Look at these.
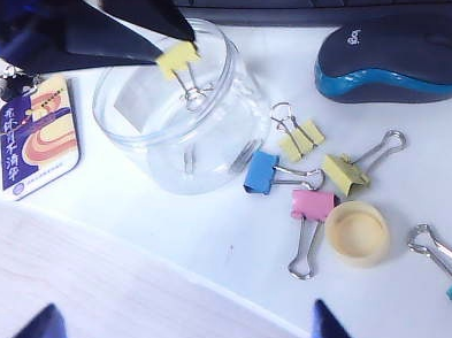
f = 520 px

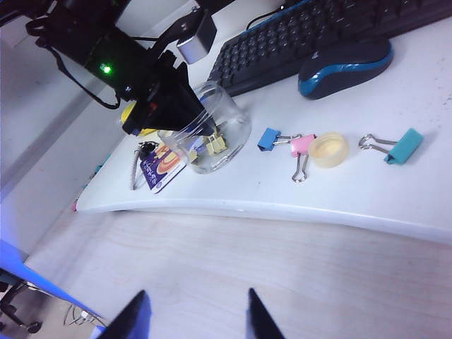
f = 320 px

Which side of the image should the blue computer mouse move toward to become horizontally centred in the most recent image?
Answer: left
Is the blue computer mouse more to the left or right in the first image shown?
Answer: right
